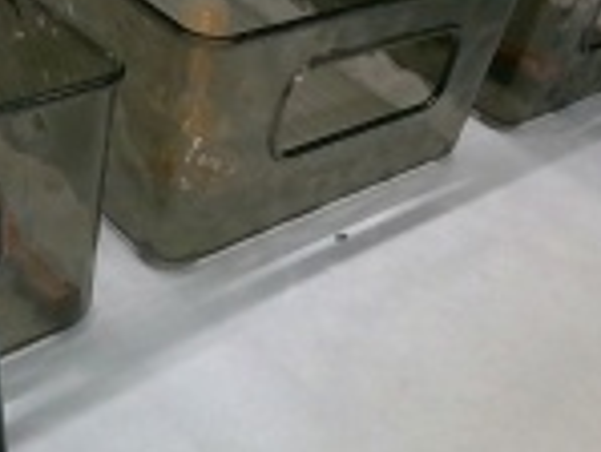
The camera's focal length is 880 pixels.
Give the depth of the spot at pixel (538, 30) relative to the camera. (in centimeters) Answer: Approx. 35.8 centimeters.
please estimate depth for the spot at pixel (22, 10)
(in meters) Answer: Approx. 0.218 meters.
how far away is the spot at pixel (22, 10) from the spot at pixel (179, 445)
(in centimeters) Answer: Approx. 11.4 centimeters.
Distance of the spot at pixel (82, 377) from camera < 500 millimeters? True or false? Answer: True.
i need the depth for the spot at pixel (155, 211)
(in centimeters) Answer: Approx. 25.2 centimeters.
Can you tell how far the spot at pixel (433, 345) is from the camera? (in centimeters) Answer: Approx. 26.4 centimeters.
